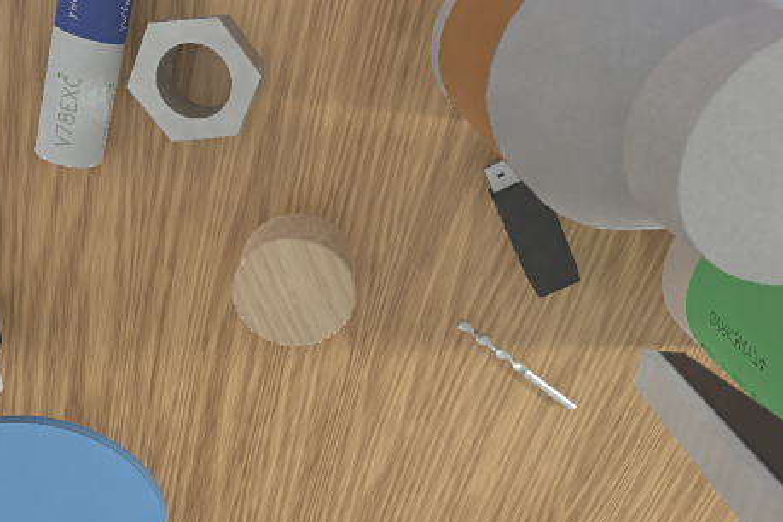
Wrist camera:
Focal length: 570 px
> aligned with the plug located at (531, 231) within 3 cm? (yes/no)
no
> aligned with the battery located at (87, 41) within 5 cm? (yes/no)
no
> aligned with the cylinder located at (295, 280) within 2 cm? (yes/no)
no
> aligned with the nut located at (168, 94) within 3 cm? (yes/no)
no
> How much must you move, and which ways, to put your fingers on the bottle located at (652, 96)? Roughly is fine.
right 4 cm, up 4 cm, back 0 cm
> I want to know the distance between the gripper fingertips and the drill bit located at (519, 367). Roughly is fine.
15 cm
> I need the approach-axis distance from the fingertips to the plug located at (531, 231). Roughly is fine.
10 cm
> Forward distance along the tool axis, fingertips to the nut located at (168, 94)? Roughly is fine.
9 cm
